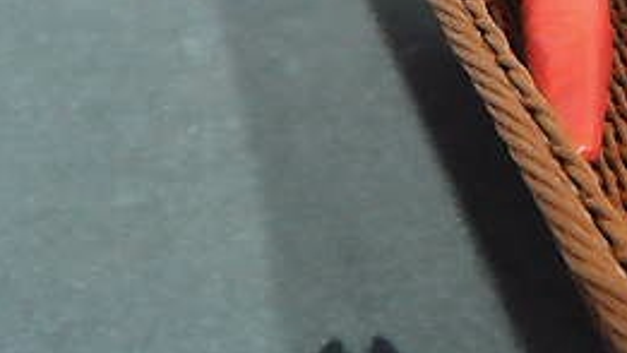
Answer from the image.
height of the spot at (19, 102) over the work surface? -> ~0 mm
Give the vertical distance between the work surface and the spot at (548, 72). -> ~38 mm
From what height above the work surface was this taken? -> ~215 mm
